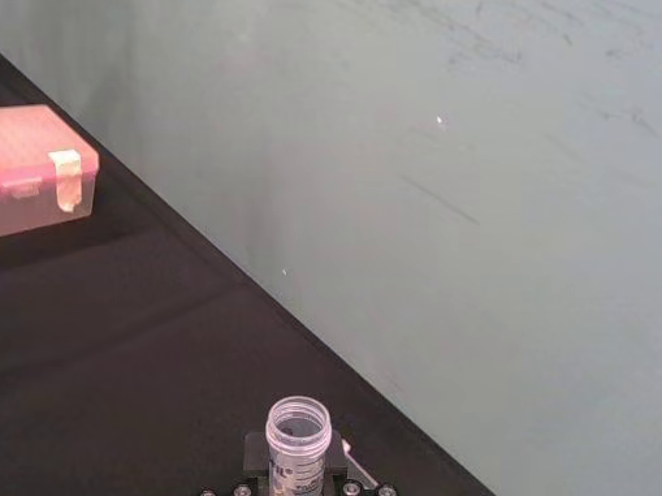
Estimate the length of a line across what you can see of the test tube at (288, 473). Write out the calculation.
Physical size ≈ 1.5 cm
Endpoints: (269, 473), (323, 473)
Size in the image = 323 − 269 = 54 px
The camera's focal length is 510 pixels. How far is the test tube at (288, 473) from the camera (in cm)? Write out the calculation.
Depth = focal length × physical size / size in the image = 510 × 1.5 / 54 = 14.2 cm
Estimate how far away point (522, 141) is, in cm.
55.4
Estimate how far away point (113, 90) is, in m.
1.052
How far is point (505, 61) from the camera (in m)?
0.541
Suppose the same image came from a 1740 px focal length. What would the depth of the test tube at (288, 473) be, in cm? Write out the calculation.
Depth = focal length × physical size / size in the image = 1740 × 1.5 / 54 = 48.3 cm
